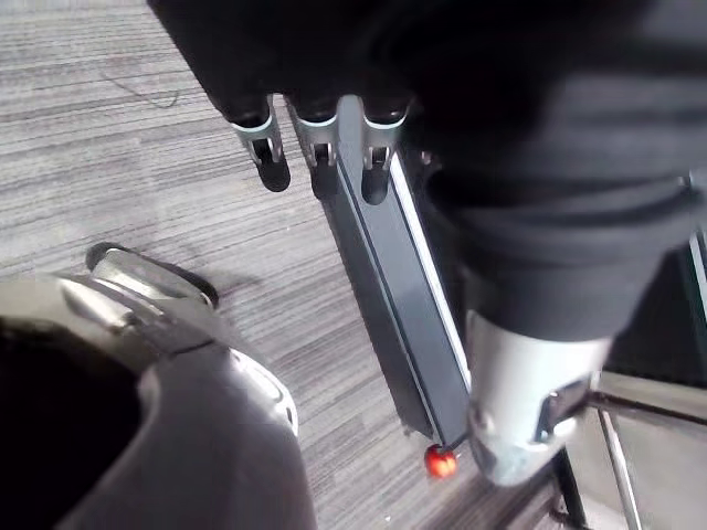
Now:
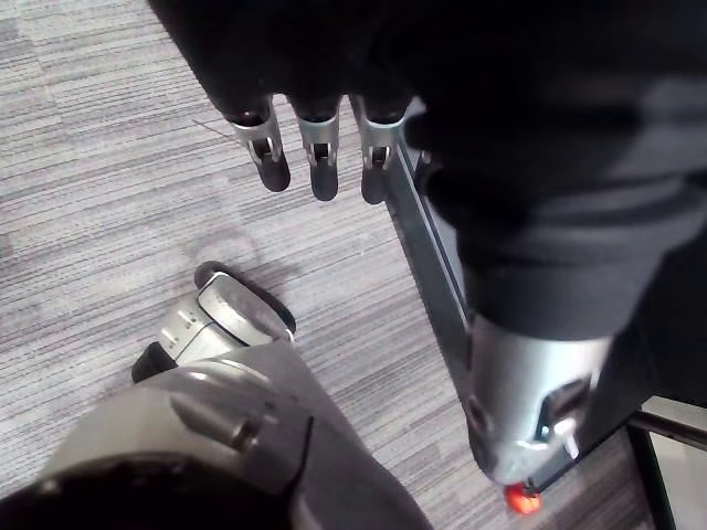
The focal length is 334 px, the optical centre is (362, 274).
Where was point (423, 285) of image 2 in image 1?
[349, 262]
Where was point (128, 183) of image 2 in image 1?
[20, 137]
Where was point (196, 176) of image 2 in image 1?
[101, 134]
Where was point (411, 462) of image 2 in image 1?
[336, 434]
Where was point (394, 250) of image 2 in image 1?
[321, 227]
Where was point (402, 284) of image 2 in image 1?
[328, 260]
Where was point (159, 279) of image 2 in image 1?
[55, 246]
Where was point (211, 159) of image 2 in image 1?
[121, 118]
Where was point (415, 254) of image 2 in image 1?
[342, 232]
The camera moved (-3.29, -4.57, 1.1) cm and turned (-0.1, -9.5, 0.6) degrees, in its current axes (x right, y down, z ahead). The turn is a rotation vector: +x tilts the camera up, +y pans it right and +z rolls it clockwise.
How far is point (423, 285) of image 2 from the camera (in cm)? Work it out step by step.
In image 1: (349, 262)
Lens distortion: small
With the camera's turn undone = (349, 262) rotated by (0.1, 9.5, -0.6) degrees = (404, 261)
Disparity in y = 261 - 285 = -24 px
Pixels from centre = 261 - 274 = -13 px
Depth = (focal length × move down - pixels from centre × move ahead) / disparity = (334 × (-4.57) - (-13) × 1.1) / (-24) = (-1526.38 - (-14.3)) / (-24) = -1512.08 / (-24) = 63.0 cm
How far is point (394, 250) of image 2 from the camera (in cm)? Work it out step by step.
In image 1: (321, 227)
Lens distortion: small
With the camera's turn undone = (321, 227) rotated by (0.1, 9.5, -0.6) degrees = (376, 227)
Disparity in y = 227 - 250 = -23 px
Pixels from centre = 227 - 274 = -47 px
Depth = (focal length × move down - pixels from centre × move ahead) / disparity = (334 × (-4.57) - (-47) × 1.1) / (-23) = (-1526.38 - (-51.7)) / (-23) = -1474.68 / (-23) = 64.1 cm
